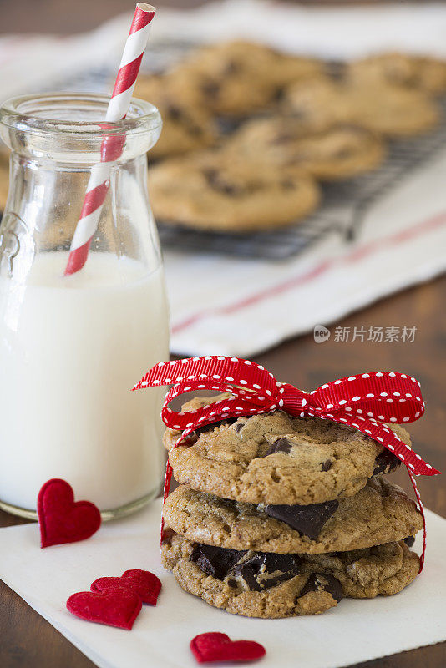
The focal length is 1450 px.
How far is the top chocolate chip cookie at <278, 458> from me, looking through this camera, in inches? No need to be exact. 18 in, roughly.
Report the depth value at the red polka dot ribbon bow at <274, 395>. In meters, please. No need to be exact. Roughly 0.49 m from the viewpoint.
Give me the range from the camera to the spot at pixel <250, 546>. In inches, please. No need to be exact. The camera is 18 in from the spot at pixel <250, 546>.
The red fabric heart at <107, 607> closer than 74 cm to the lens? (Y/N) Y
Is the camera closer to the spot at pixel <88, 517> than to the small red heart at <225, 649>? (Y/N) N
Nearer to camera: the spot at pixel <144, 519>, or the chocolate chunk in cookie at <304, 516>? The chocolate chunk in cookie at <304, 516> is the nearer one.
